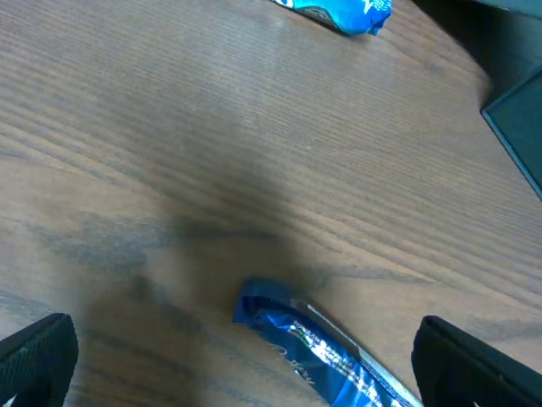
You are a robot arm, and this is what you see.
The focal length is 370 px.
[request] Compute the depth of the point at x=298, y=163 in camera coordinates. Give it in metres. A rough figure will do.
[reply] 0.24 m
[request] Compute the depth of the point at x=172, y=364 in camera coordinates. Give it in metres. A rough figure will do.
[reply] 0.17 m
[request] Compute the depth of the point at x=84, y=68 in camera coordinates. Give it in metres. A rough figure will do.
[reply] 0.22 m
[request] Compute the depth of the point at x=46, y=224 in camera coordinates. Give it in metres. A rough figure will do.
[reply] 0.18 m
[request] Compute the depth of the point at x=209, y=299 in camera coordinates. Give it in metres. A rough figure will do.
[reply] 0.19 m
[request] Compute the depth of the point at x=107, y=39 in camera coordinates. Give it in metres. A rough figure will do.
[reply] 0.23 m
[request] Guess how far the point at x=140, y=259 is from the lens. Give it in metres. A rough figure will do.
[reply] 0.19 m
